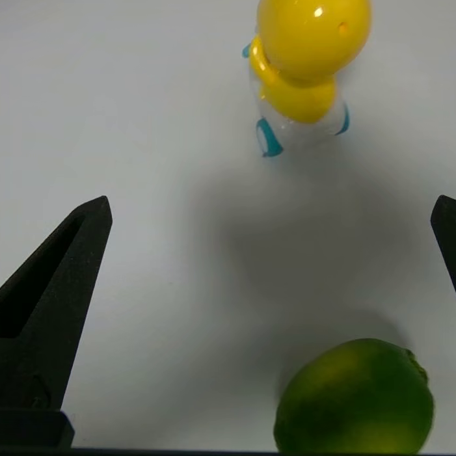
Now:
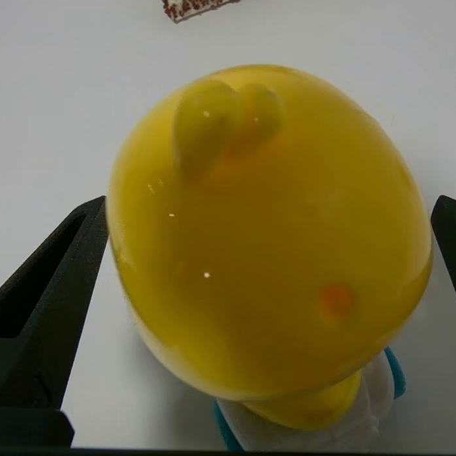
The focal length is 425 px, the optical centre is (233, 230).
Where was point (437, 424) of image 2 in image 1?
[349, 159]
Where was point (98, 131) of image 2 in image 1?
out of view
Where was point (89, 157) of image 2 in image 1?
out of view
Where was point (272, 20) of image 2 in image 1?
out of view
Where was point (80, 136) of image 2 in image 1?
out of view
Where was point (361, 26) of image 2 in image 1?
out of view
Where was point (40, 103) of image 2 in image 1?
out of view
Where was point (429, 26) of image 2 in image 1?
out of view
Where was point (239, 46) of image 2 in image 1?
out of view
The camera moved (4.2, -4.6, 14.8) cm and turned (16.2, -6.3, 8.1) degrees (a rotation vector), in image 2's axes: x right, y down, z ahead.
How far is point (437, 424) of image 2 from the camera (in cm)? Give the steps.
In image 1: (349, 159)
Lens distortion: small
Without the rotation = (349, 159) rotated by (-16.2, 6.3, -8.1) degrees = (396, 260)
Shift in y = 260 - 424 = -164 px
Pixels from centre = 260 - 230 = 30 px
Depth = (focal length * move down - pixels from centre * move ahead) / shift = (425 * (-4.6) - 30 * 14.8) / (-164) = (-1955 - 444) / (-164) = -2399 / (-164) = 14.6 cm
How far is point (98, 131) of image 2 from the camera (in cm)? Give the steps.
In image 1: out of view, so can't triangulate
Depth: about 22.4 cm
